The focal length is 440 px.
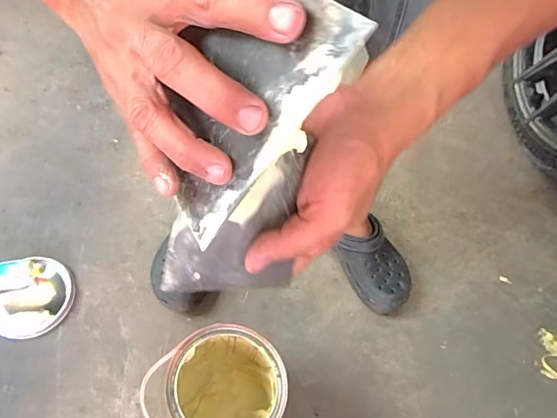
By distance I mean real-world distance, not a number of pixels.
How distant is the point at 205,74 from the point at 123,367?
653 mm

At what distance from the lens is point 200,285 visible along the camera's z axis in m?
0.289

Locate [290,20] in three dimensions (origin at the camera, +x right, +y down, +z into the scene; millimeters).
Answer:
(5, -80, 189)

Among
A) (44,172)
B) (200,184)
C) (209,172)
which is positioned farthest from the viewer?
(44,172)

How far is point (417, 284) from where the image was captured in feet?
2.832

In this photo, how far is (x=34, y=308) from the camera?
74.4 cm

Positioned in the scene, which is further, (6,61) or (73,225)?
(6,61)

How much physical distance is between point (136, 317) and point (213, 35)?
2.118 ft

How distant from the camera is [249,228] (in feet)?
0.955

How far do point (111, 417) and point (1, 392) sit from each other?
18.6 cm

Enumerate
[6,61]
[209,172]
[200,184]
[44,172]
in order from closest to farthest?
[209,172]
[200,184]
[44,172]
[6,61]

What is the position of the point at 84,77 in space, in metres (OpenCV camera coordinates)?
(-0.486, -0.330, 1.067)

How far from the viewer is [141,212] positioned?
888 millimetres

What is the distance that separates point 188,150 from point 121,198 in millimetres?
738

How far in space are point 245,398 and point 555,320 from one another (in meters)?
0.584

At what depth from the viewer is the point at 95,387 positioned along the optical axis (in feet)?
2.275

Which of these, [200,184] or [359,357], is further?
[359,357]

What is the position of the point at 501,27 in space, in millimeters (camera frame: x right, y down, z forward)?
(126, -104, 265)

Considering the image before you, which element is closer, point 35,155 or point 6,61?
point 35,155

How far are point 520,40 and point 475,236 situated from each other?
71.7 cm

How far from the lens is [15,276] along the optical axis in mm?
755

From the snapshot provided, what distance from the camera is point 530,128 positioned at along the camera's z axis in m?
1.036

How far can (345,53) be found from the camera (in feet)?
0.615
